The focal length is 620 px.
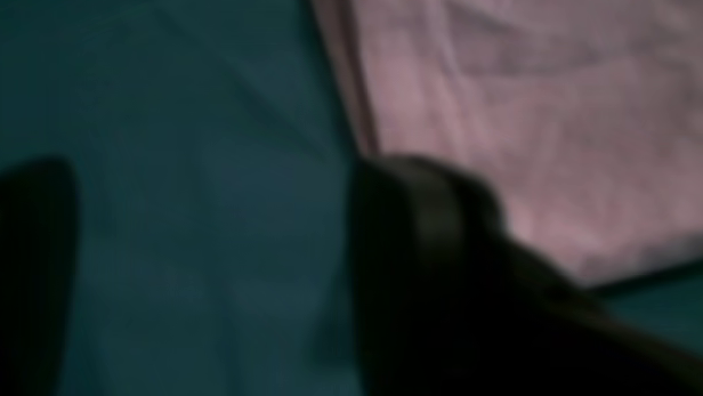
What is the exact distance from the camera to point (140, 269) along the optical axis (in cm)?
19.7

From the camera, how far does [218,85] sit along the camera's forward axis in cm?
20.6

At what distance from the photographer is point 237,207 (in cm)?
20.4

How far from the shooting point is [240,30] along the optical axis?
0.21 meters

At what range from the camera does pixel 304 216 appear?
0.678 feet

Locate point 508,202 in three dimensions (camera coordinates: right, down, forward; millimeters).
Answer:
(48, 2, 212)

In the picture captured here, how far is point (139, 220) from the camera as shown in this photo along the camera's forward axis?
198 mm

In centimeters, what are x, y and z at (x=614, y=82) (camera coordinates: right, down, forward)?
(8.3, -3.6, 22.5)

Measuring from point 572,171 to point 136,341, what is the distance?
0.502 feet

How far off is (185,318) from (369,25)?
11.4cm

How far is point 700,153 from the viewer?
0.23 meters

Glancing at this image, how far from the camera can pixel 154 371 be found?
19.5cm

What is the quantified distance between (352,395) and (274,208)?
0.07 metres

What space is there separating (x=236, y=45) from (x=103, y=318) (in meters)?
0.10

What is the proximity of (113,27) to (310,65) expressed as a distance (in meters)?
0.07

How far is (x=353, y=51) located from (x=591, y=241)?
0.10 m

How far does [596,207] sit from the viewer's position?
218mm

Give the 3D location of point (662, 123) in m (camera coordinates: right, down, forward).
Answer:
(0.098, -0.023, 0.226)
